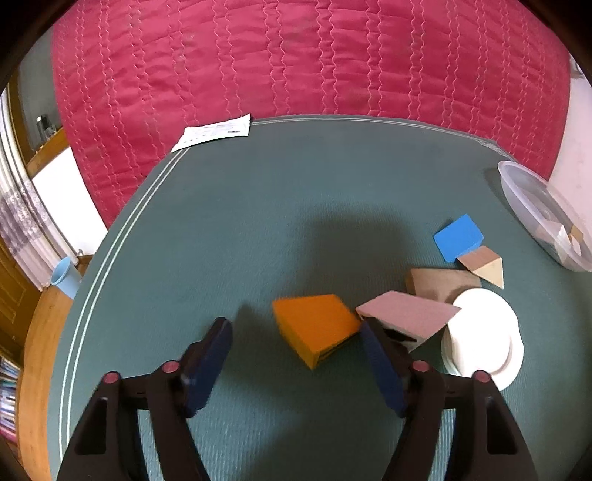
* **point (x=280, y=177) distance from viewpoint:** 237 mm
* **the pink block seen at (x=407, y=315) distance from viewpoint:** 103 mm
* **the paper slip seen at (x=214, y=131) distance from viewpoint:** 355 mm
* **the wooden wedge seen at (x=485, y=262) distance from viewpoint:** 117 mm
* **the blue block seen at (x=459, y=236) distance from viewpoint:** 148 mm
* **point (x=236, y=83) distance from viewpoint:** 346 mm
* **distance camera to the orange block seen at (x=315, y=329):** 108 mm
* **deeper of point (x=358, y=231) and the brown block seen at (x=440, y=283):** Point (x=358, y=231)
